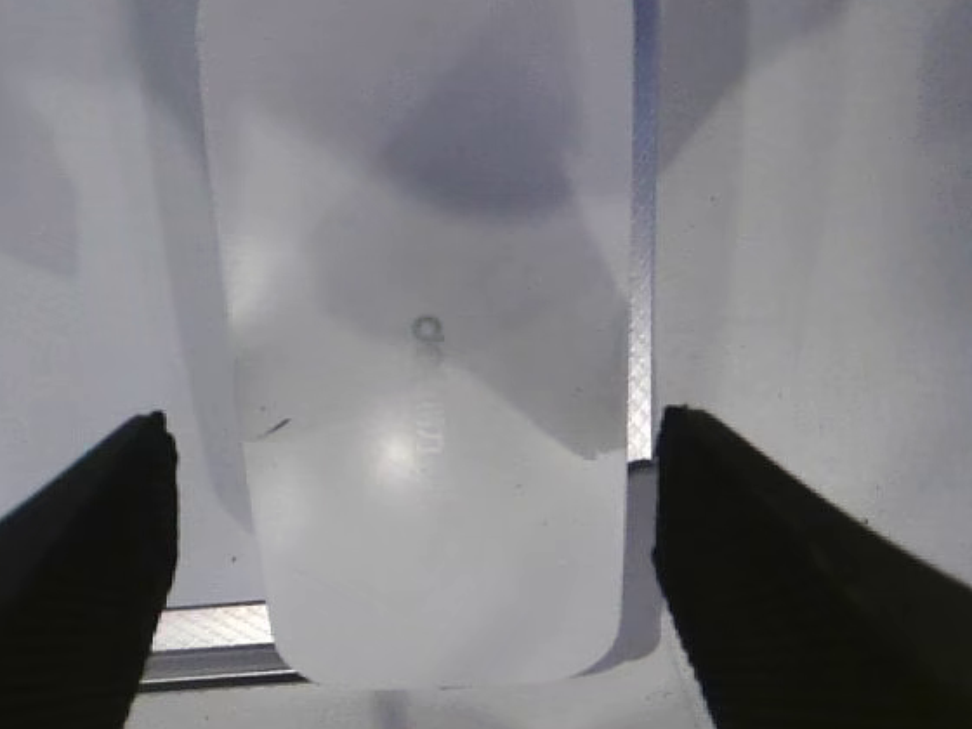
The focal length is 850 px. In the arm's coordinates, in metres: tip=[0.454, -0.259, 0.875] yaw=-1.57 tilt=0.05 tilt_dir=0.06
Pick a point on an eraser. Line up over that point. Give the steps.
Eraser: pixel (419, 283)
Spot straight below the gripper: (411, 418)
Gap right in the picture ≈ 0.001 m
Gap up in the picture ≈ 0.022 m
Picture right, in the arm's axes = (cos(yaw), sin(yaw)) = (cos(-1.57), sin(-1.57)) = (0.001, -1.000)
Picture up, in the arm's axes = (-sin(yaw), cos(yaw)) = (1.000, 0.001)
Move = gap right × picture right + gap up × picture up = 0.001 × (0.001, -1.000) + 0.022 × (1.000, 0.001) = (0.022, -0.001) m
New position = tip + move = (0.454, -0.259) + (0.022, -0.001) = (0.476, -0.260) m
Distance to move = √(0.022² + (-0.001)²) = 0.022 m
Lined up before the move (within 0.02 m)? 0.022 ≥ 0.02, so no
